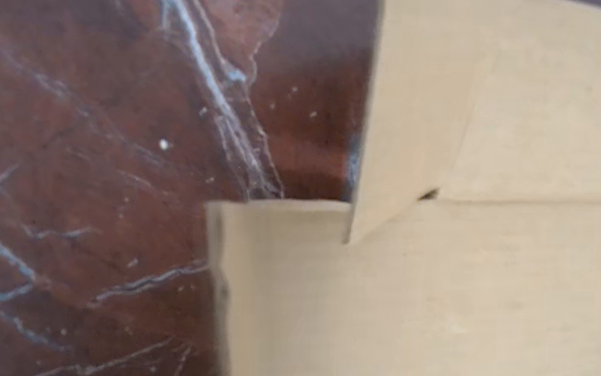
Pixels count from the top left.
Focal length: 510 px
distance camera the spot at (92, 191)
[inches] 4.1in.
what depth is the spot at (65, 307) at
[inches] 3.9in.
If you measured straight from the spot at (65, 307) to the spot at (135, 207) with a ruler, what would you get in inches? 1.0in.
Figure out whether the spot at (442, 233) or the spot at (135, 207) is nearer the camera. The spot at (135, 207).
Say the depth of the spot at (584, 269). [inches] 6.6in.
